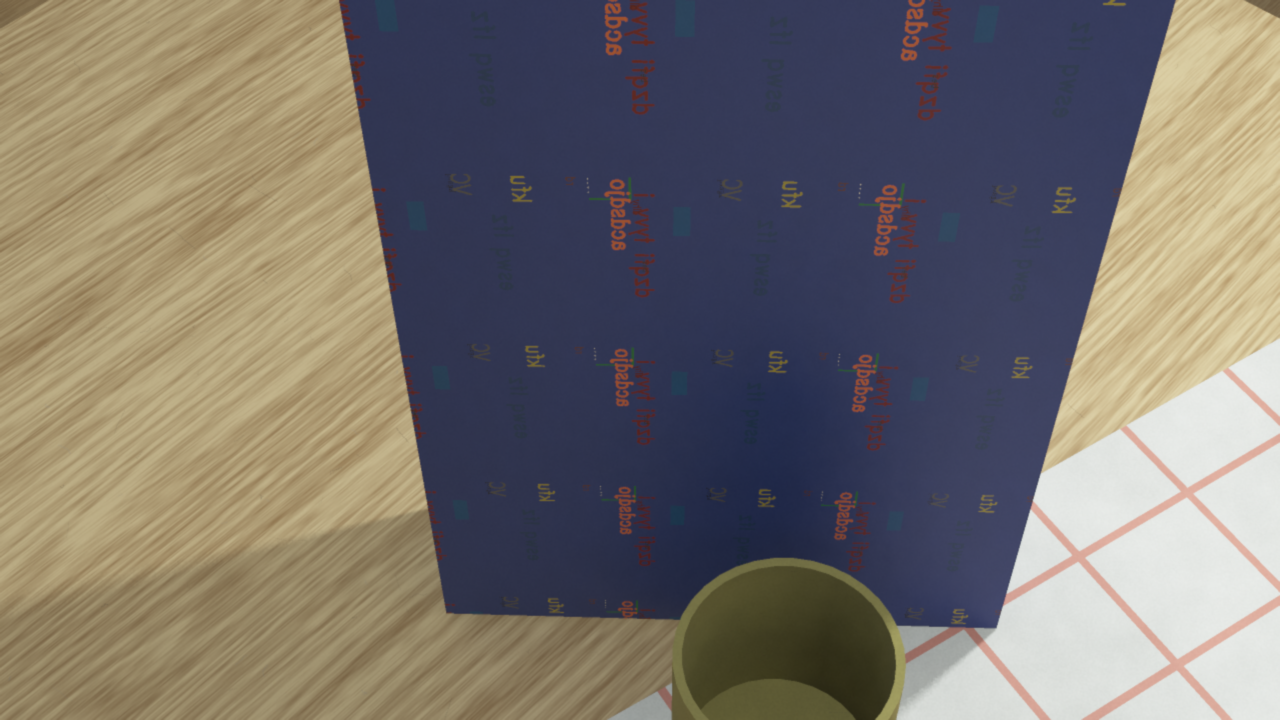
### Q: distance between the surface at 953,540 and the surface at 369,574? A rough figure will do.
218 mm

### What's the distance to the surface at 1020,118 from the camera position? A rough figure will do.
471 mm

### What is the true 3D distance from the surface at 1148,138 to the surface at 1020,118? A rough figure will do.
383 mm

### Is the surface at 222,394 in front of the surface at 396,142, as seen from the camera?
no

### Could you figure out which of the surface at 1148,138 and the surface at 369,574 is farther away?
the surface at 1148,138

